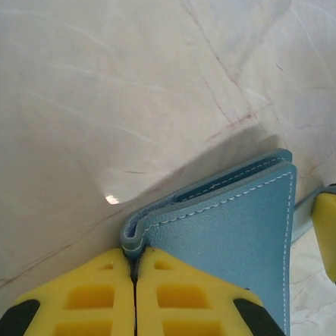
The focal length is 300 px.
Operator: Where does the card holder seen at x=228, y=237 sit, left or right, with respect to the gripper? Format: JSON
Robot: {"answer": "right"}
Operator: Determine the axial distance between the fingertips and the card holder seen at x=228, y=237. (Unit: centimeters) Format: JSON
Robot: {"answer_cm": 1.8}
